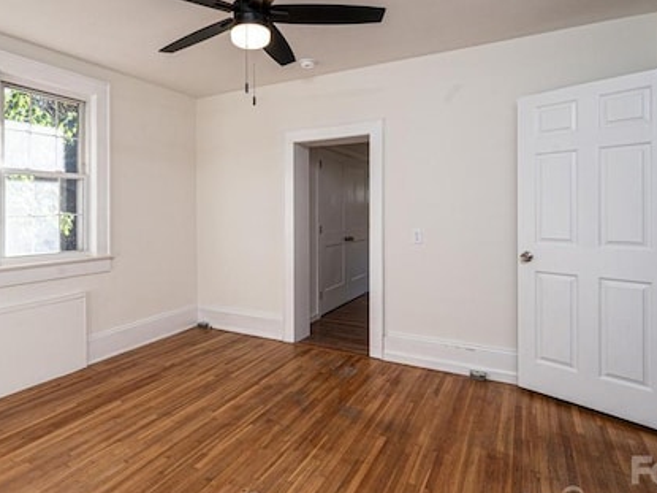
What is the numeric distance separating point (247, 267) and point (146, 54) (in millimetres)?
2236

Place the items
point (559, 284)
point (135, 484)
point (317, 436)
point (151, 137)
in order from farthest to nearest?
point (151, 137)
point (559, 284)
point (317, 436)
point (135, 484)

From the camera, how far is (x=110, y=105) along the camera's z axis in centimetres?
340

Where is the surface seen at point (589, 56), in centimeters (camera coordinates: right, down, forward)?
(179, -134, 294)

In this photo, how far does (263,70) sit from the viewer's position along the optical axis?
352cm

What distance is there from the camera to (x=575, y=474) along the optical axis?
224cm

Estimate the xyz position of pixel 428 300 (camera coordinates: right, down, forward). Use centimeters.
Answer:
(80, 42, 354)

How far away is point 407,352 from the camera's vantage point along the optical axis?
3.64 m

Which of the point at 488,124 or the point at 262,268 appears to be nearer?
the point at 488,124

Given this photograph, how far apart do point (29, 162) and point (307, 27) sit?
2.40m

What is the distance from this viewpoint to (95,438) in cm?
234

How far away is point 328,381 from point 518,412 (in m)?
1.27

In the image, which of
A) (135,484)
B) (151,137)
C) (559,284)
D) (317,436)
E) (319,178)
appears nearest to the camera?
(135,484)

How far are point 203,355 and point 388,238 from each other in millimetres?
1944

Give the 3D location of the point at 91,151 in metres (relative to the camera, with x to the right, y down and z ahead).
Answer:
(-2.10, -0.84, 3.34)

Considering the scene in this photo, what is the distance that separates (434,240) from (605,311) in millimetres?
1190

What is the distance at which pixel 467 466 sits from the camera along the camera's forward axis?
2.26 m

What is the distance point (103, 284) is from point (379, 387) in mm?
2483

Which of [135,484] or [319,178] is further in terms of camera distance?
[319,178]

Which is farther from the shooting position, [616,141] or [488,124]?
[488,124]

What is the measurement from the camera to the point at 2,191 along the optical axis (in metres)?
2.79

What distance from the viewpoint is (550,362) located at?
3.04 m

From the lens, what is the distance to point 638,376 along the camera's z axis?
2.70 meters
